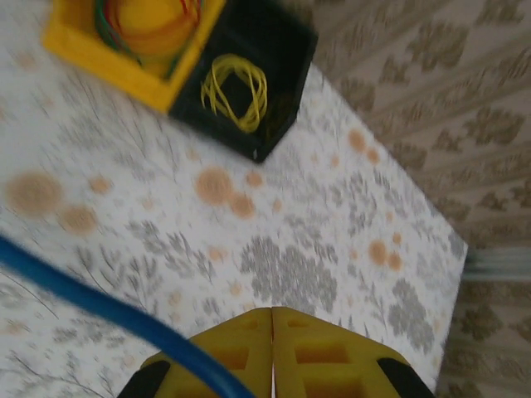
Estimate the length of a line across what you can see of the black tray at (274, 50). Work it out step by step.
Physical size ≈ 11.7 cm
Edges: (204, 49), (300, 99)
Apparent size = √((300 − 204)² + (99 − 49)²) = 108 px
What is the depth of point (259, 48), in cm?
44.2
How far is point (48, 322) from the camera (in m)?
0.27
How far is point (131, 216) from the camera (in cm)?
32.5
